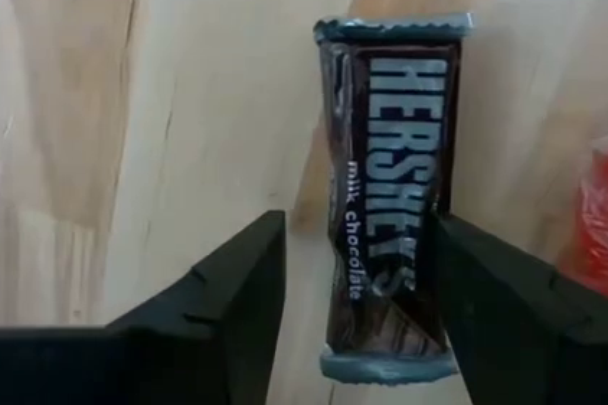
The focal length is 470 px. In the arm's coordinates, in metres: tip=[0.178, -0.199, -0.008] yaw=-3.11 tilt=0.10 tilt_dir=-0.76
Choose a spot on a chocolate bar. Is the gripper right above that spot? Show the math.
Chocolate bar: pixel (389, 198)
Spot straight below the gripper: (360, 231)
Error right in the picture ≈ 0.005 m
Error up in the picture ≈ 0.013 m
Picture right, in the arm's axes = (cos(yaw), sin(yaw)) = (cos(-3.11), sin(-3.11)) = (-1.000, -0.032)
Picture up, in the arm's axes = (-sin(yaw), cos(yaw)) = (0.032, -1.000)
Move = error right × picture right + error up × picture up = 0.005 × (-1.000, -0.032) + 0.013 × (0.032, -1.000) = (-0.005, -0.013) m
New position = tip + move = (0.178, -0.199) + (-0.005, -0.013) = (0.173, -0.212) m
Distance to move = √((-0.005)² + (-0.013)²) = 0.014 m
Lined up (within 0.02 m)? 0.014 < 0.02, so yes
